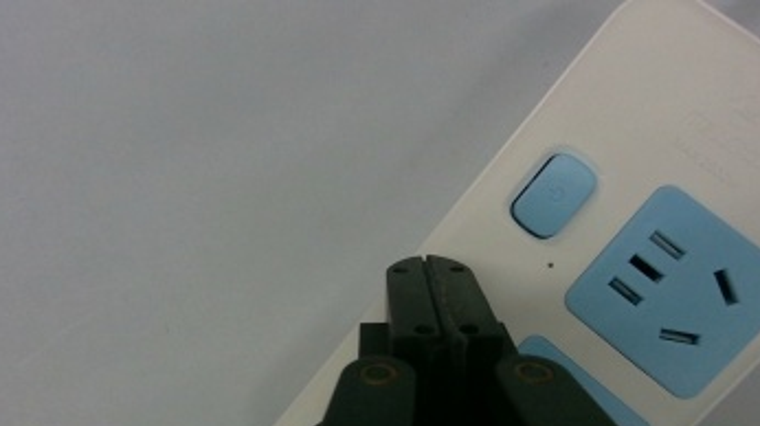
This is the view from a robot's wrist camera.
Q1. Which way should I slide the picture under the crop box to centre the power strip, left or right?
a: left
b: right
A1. a

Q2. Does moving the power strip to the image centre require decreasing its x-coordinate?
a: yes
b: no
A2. a

